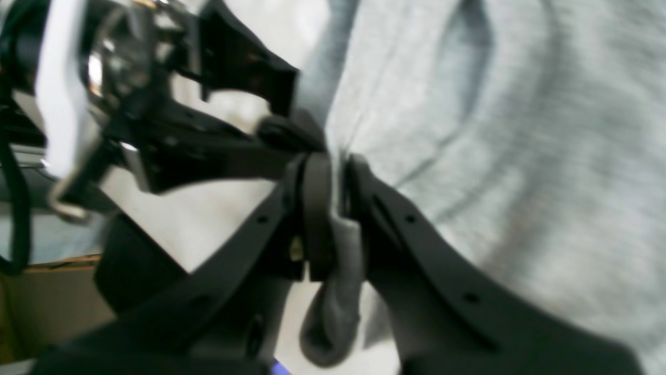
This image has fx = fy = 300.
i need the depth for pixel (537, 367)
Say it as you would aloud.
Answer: Forty millimetres.
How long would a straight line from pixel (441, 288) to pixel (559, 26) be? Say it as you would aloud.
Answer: One hundred sixty-three millimetres.
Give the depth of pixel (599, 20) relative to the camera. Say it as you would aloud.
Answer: One hundred forty-four millimetres.
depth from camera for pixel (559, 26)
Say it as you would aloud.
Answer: One hundred forty-eight millimetres.
